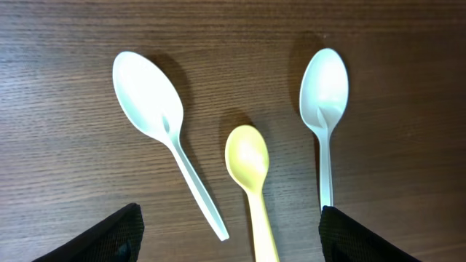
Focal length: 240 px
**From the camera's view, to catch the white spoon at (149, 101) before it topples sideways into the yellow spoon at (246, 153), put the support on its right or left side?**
Right

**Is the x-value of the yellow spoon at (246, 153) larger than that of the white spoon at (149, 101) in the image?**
Yes

